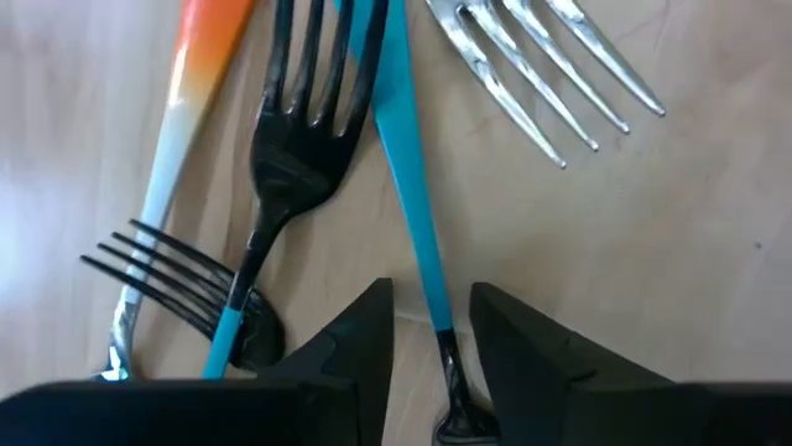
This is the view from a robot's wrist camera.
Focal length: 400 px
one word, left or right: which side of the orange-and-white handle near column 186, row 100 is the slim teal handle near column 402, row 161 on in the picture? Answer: Right.
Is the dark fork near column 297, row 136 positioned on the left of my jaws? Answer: Yes.
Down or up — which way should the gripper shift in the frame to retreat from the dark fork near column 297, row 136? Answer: Down.
